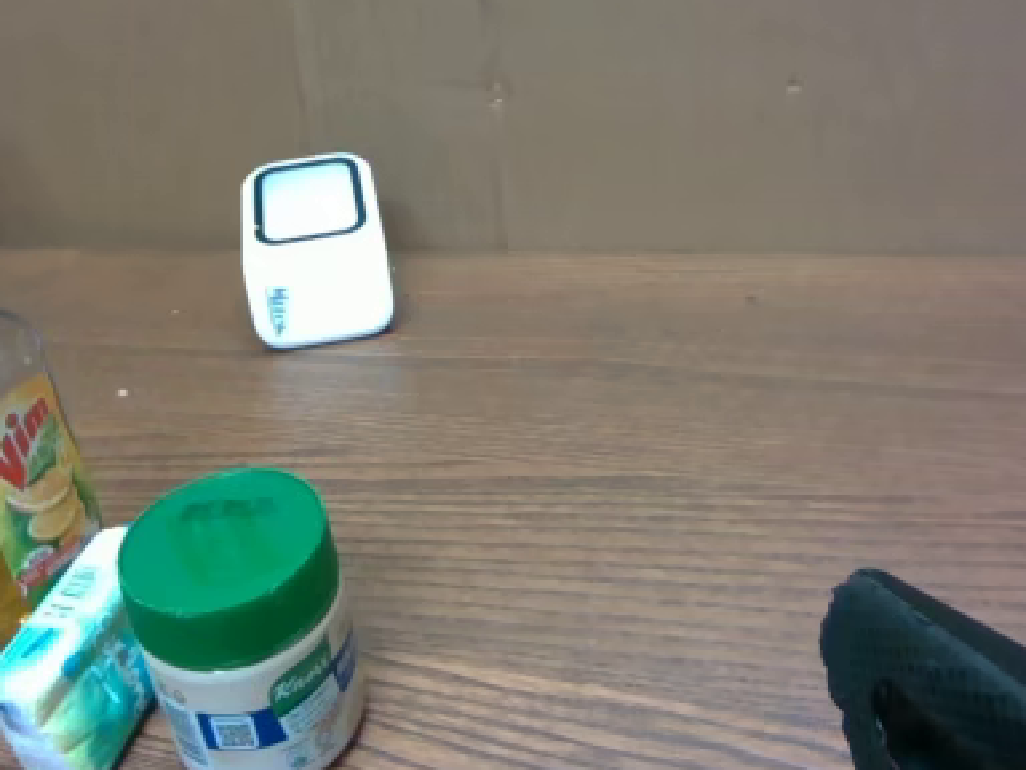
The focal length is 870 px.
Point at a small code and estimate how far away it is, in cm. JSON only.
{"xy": [236, 733], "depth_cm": 25.8}
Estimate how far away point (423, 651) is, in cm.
32.3
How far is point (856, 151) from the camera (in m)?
0.55
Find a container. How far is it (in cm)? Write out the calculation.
Position in the image: (228, 560)
Endpoints: (146, 654), (346, 604)
Span in pixels = sqrt((346 - 146)^2 + (654 - 604)^2) = 206 px
Physical span ≈ 6.0 cm
Depth = focal length * physical span / span in pixels = 870 * 6.0 / 206 = 25.3 cm
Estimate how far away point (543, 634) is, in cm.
32.3
